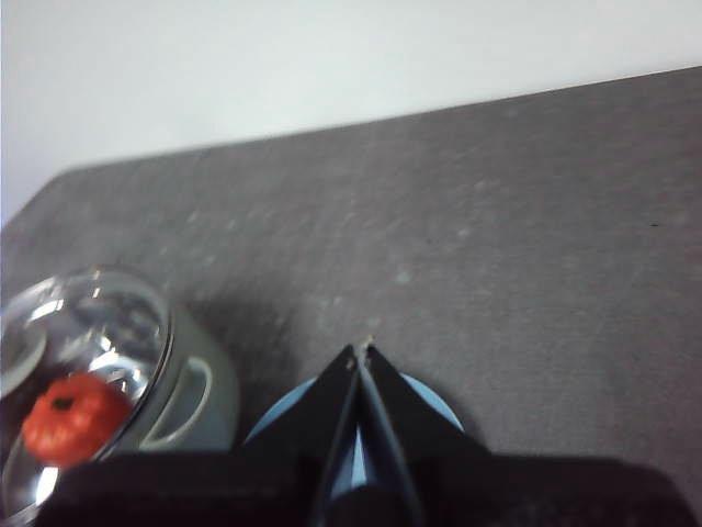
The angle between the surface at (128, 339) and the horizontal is 74 degrees.
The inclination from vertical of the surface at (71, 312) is 17 degrees.
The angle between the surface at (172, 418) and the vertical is 19 degrees.
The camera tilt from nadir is 47 degrees.
